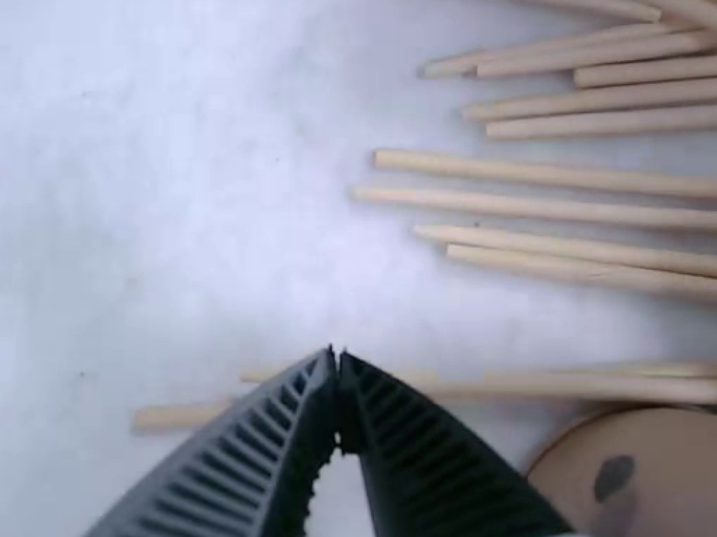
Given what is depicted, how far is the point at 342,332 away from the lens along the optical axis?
155mm

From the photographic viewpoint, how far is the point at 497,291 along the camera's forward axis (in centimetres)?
15.3

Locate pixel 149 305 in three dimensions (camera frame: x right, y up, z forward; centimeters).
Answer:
(-5.3, -0.9, 16.3)

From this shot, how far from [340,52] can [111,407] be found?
0.356ft

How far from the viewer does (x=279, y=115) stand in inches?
6.58

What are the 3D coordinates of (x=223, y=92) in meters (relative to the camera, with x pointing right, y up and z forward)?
(-0.037, 0.048, 0.170)

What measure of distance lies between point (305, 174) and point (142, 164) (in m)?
0.045

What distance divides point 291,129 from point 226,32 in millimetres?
35

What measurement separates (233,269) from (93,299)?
38 millimetres

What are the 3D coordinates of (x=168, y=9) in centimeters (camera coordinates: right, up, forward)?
(-5.4, 7.4, 17.8)

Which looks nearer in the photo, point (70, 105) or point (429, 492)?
point (429, 492)

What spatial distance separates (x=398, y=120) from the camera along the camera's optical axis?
0.533 feet

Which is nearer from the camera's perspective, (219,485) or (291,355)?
(219,485)

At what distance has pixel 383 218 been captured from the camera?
6.25 inches

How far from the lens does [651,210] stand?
0.493ft

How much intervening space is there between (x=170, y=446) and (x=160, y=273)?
4.3 cm

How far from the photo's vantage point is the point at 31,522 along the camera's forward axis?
0.157m

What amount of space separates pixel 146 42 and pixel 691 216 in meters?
0.149

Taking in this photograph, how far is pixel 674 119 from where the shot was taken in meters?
0.152

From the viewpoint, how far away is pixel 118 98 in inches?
6.87
